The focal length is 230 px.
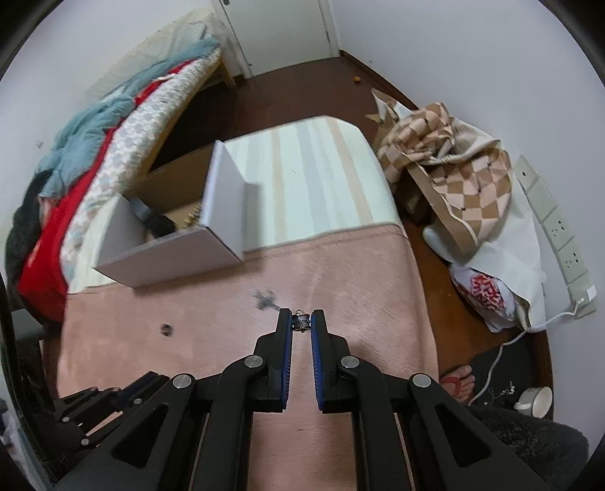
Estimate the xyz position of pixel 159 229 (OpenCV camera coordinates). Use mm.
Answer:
(-177, -34, 251)

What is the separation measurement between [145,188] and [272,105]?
1.319m

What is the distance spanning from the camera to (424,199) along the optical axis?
55.2 cm

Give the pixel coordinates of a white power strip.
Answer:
(556, 227)

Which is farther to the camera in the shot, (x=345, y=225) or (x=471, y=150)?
(x=471, y=150)

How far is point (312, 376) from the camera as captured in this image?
0.166 meters

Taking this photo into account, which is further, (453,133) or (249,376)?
(453,133)

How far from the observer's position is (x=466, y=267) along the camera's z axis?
1.540 feet

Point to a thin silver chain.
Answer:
(302, 322)

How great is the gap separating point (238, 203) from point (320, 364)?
0.676ft

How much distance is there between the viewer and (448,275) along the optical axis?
1.880 ft

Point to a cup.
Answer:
[537, 400]

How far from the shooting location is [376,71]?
1111 mm

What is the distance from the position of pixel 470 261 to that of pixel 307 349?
50.2 cm

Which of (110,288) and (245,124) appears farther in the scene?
(245,124)

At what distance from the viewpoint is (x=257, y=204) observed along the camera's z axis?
0.845 ft

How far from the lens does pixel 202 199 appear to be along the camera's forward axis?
0.284 meters

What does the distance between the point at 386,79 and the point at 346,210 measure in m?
1.385

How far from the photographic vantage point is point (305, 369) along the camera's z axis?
170 millimetres

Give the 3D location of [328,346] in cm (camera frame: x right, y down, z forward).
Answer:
(1.1, 3.5, 8.6)

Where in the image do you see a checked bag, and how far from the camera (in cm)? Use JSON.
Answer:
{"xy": [454, 170], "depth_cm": 49.8}
